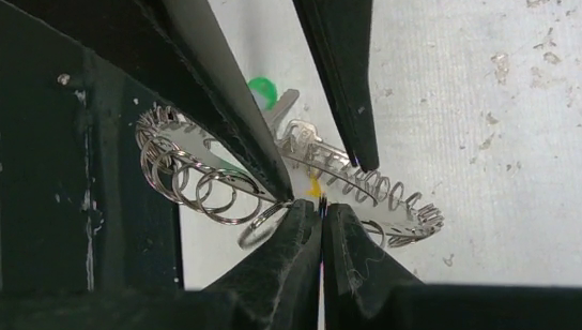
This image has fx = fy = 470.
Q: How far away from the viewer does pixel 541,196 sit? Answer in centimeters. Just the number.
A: 28.2
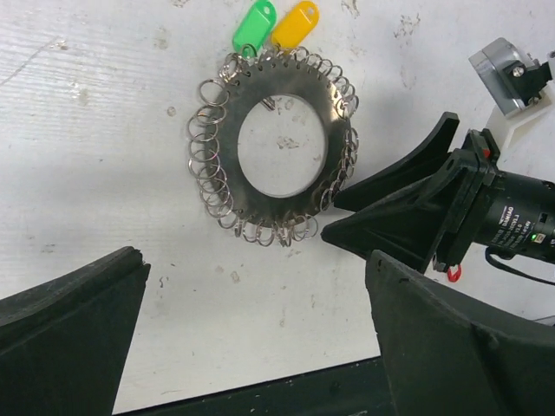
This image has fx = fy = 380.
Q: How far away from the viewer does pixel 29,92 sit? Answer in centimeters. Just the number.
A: 22.8
